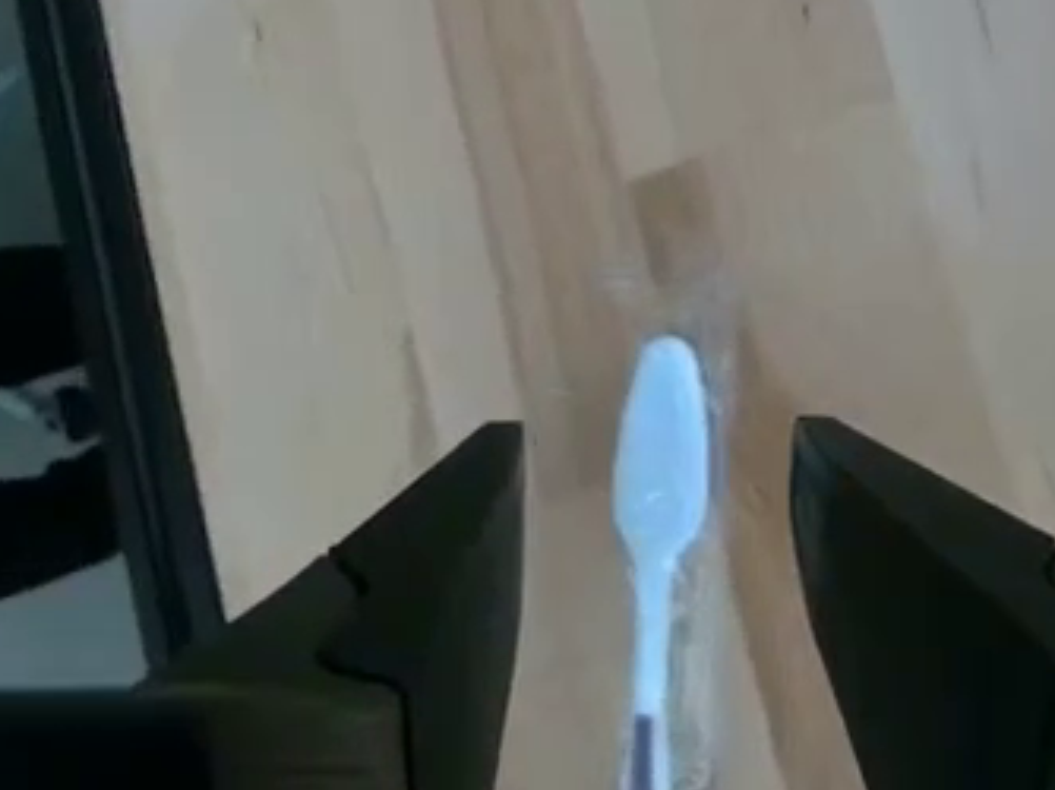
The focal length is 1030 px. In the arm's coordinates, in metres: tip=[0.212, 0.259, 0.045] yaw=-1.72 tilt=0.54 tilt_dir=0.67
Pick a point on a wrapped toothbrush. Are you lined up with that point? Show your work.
Wrapped toothbrush: at (658, 450)
Where the gripper would land: (786, 423)
Error right in the picture ≈ -0.017 m
Error up in the picture ≈ -0.005 m
Picture right, in the arm's axes = (cos(yaw), sin(yaw)) = (cos(-1.72), sin(-1.72)) = (-0.149, -0.989)
Picture up, in the arm's axes = (-sin(yaw), cos(yaw)) = (0.989, -0.149)
Move = error right × picture right + error up × picture up = -0.017 × (-0.149, -0.989) + (-0.005) × (0.989, -0.149) = (-0.002, 0.018) m
Target = tip + move = (0.212, 0.259) + (-0.002, 0.018) = (0.210, 0.277) m
Distance to move = √((-0.002)² + 0.018²) = 0.018 m
Lined up (within 0.02 m)? 0.018 < 0.02, so yes
